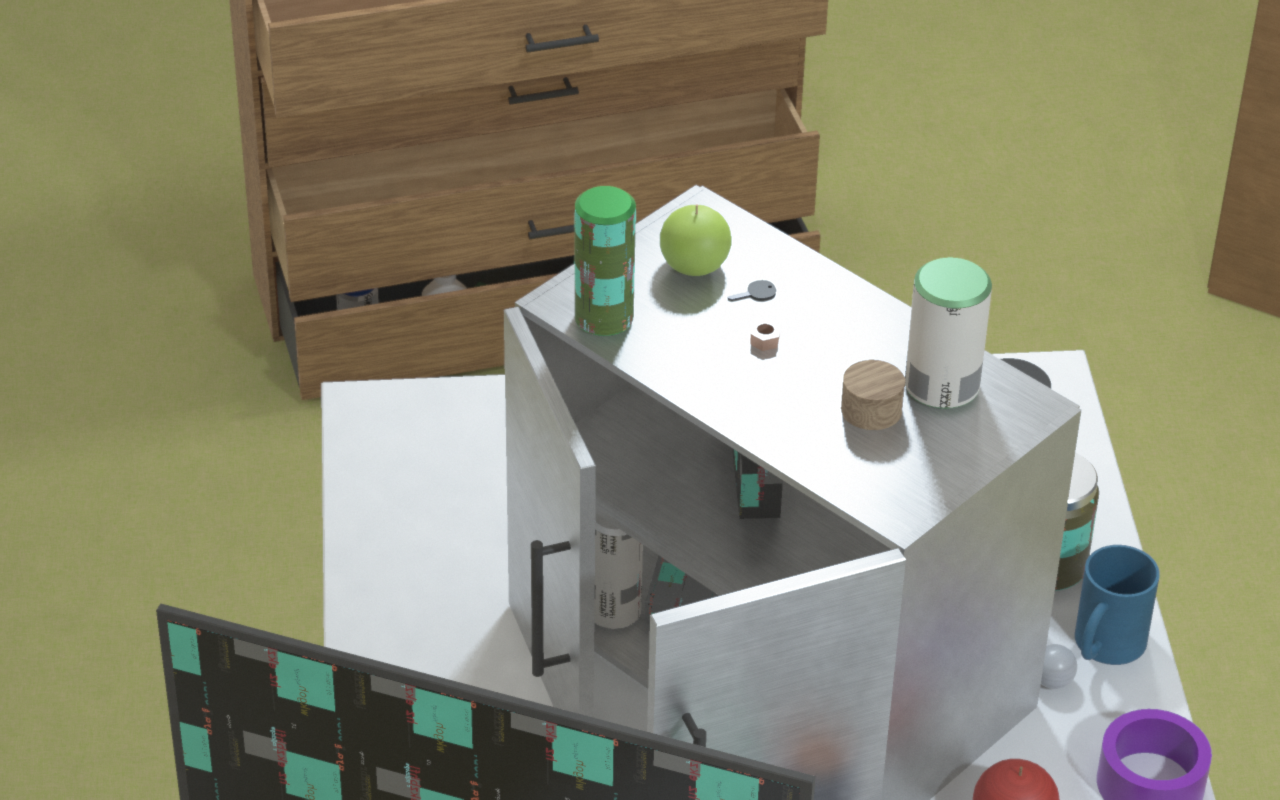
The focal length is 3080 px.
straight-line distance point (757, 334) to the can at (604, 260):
0.16 meters
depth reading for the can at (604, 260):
2.68 meters
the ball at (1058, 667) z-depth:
2.92 meters
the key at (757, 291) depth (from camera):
2.79 meters
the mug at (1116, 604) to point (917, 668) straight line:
0.32 meters
